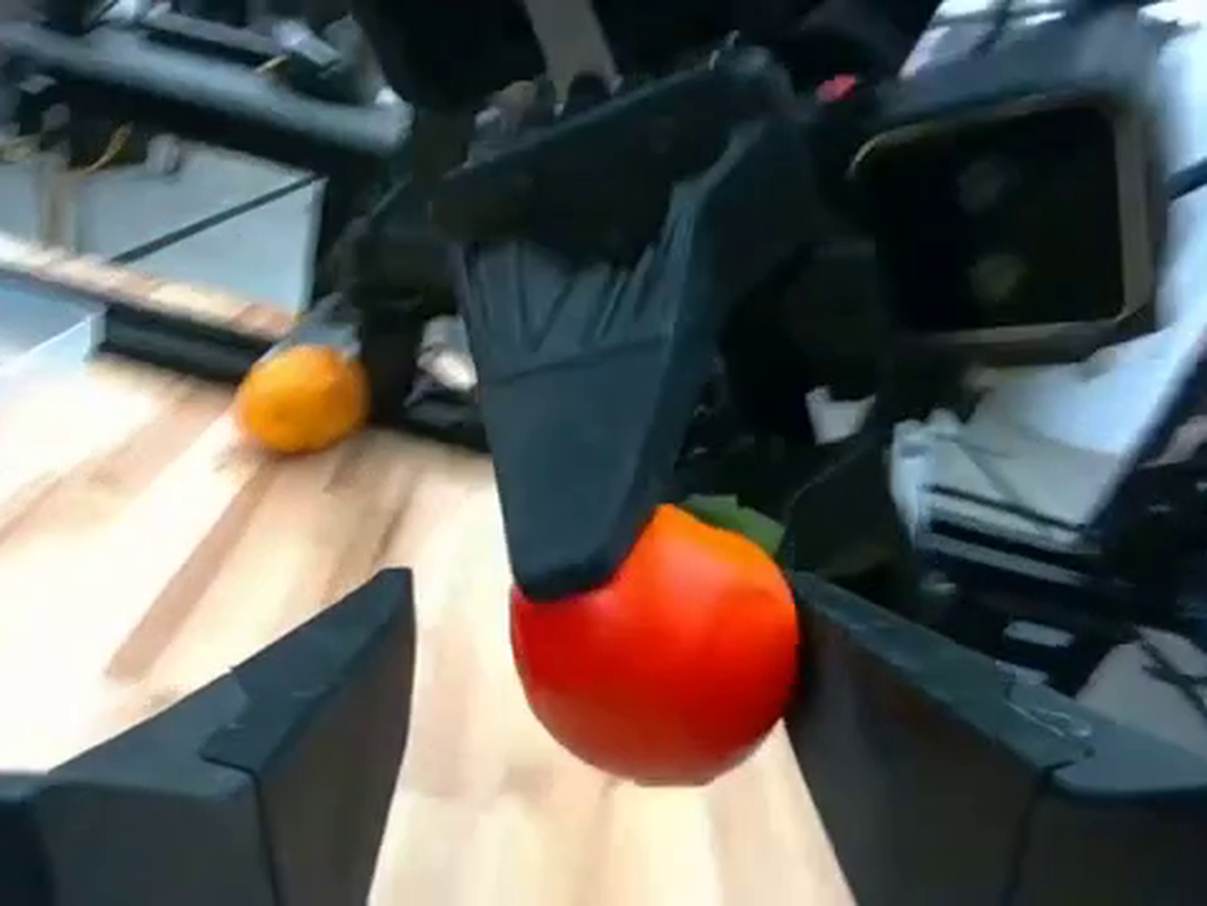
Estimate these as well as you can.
Grasp planning: width of the tomato at (657, 640)?
1) 3.3 cm
2) 2.2 cm
3) 5.0 cm
1) 3.3 cm
